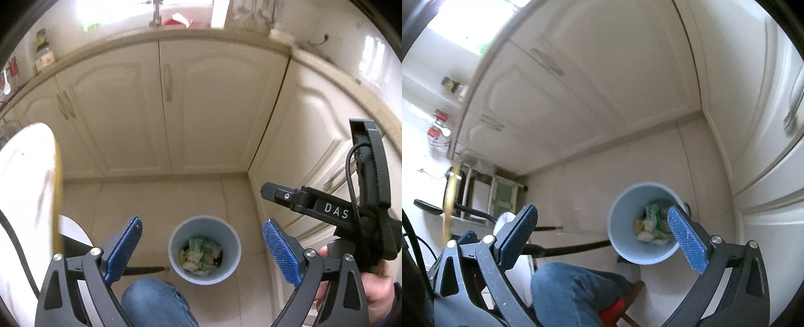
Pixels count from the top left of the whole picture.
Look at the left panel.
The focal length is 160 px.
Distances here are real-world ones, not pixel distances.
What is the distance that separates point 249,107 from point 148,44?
16.71 inches

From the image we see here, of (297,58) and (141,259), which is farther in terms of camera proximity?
(141,259)

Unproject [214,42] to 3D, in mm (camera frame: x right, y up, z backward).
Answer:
(42, 386, -349)

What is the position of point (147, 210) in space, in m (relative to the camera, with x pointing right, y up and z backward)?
(-0.282, -0.186, -0.826)

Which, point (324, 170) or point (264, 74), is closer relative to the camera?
point (324, 170)

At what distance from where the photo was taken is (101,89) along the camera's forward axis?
421 millimetres

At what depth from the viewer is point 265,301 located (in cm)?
57.0

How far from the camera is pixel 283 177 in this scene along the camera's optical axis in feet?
1.919

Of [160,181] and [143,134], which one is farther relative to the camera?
[160,181]

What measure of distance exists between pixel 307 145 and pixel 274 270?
597mm

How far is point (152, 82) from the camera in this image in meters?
0.446

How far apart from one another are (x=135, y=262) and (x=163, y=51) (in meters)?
0.873

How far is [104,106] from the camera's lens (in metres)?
0.481

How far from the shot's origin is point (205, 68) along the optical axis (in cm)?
42.4

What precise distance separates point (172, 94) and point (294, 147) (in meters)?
0.463

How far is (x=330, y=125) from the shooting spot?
0.306 m

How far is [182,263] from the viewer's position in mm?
618

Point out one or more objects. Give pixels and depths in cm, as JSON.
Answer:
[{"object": "pale floor", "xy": [155, 201], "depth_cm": 86.2}, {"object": "blue bin", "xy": [204, 251], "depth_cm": 66.9}]
